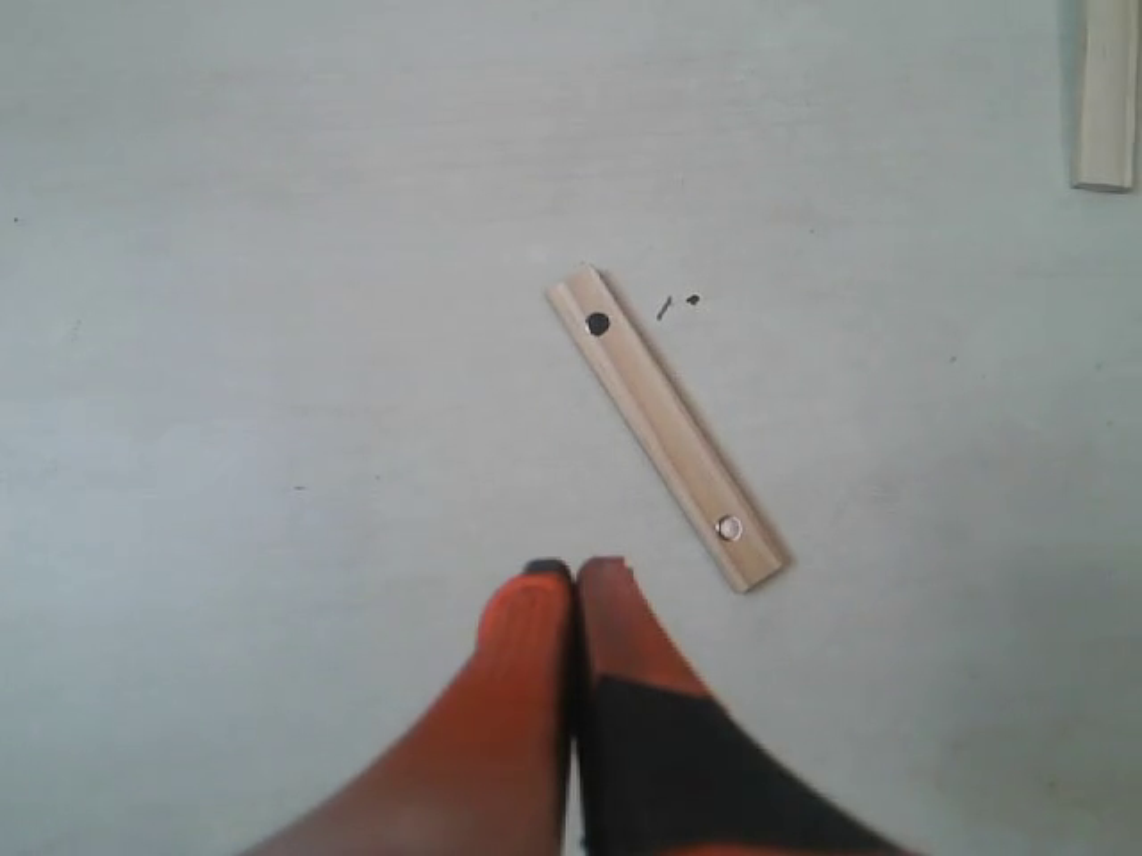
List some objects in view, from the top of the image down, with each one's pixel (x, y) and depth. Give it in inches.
1. wooden strip: [1107, 98]; 11.6 in
2. wooden strip: [721, 514]; 10.6 in

